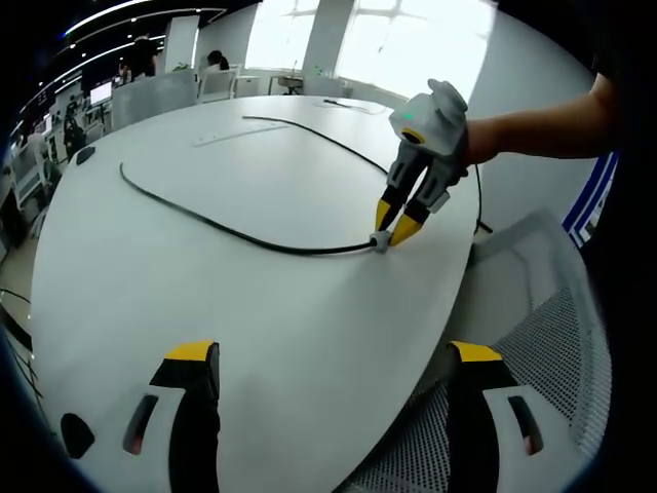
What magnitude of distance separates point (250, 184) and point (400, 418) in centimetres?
36.5

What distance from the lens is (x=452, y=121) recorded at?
0.16 m

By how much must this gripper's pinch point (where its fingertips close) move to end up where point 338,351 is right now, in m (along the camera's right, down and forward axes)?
(0.002, 0.032, 0.061)

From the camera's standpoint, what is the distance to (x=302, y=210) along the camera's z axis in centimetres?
30.2

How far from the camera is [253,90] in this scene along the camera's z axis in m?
2.79

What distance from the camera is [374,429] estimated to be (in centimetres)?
13.0

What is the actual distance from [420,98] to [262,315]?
10.38 inches

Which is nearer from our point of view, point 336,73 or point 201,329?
point 201,329

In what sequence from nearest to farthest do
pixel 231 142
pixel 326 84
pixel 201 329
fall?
pixel 201 329
pixel 231 142
pixel 326 84

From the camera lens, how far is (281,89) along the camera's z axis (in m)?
2.74

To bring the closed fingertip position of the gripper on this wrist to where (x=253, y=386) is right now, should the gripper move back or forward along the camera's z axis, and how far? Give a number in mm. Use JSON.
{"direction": "forward", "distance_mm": 23}

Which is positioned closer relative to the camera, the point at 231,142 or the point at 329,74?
the point at 231,142

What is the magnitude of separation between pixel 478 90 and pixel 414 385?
2765mm

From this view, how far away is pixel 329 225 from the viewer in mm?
291

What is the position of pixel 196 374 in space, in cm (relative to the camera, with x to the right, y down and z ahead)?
(-5.3, 4.9, 6.3)

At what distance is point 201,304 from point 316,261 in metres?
0.13

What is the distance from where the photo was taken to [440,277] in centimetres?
27.1

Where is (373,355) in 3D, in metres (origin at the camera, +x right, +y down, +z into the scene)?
(0.038, 0.098, 0.180)

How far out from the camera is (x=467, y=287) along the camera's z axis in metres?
0.30

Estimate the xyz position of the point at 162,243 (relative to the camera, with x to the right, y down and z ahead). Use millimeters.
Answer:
(-204, -6, 204)

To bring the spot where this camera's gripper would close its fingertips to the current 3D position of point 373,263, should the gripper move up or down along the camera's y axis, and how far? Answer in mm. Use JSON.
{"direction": "up", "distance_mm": 41}

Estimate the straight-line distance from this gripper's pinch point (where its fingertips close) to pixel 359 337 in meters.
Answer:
0.08

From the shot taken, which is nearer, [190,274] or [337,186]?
[190,274]

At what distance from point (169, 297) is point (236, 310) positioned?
2.90 inches

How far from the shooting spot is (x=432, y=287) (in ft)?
0.84

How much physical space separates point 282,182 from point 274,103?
79.8 centimetres

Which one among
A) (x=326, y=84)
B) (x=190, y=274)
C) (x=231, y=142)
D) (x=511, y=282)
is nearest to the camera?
(x=190, y=274)
